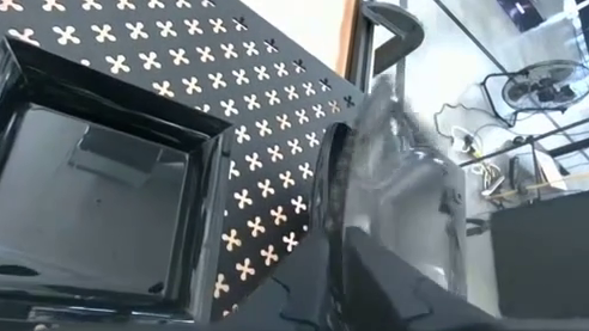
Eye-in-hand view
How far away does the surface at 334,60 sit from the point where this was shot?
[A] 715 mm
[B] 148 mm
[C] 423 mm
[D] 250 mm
C
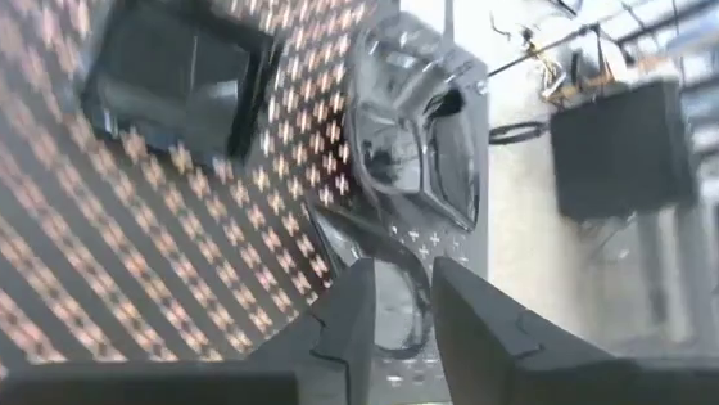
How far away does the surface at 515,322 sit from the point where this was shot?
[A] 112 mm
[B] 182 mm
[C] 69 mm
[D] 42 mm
C
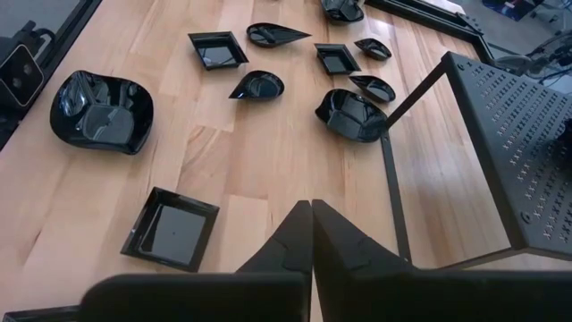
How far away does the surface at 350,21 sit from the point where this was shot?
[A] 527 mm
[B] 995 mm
A
